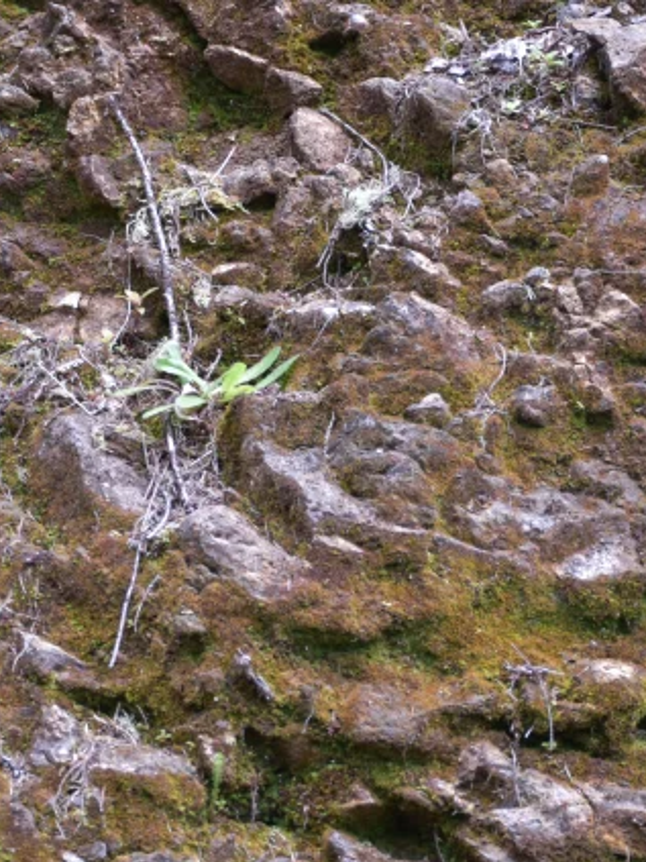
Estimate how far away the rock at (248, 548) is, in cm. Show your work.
Opposite edges: (188, 513), (292, 590)
Physical size ≈ 33.0 cm
Apparent size = √((292 - 188)² + (590 - 513)²) = 129 px
Focal length ≈ 1380 px
Depth = focal length · physical size / apparent size = 1380 · 33.0 / 129 = 353.0 cm
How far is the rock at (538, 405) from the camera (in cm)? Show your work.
Opposite edges: (510, 405), (560, 405)
Physical size ≈ 13.8 cm
Apparent size = 560 - 510 = 50 px
Depth = focal length · physical size / apparent size = 1380 · 13.8 / 50 = 380.9 cm
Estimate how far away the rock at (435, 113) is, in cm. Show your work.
Opposite edges: (435, 73), (435, 152)
Physical size ≈ 25.7 cm
Apparent size = 152 - 73 = 79 px
Depth = focal length · physical size / apparent size = 1380 · 25.7 / 79 = 448.9 cm
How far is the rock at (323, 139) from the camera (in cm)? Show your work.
Opposite edges: (289, 140), (351, 140)
Physical size ≈ 20.4 cm
Apparent size = 351 - 289 = 62 px
Depth = focal length · physical size / apparent size = 1380 · 20.4 / 62 = 454.1 cm
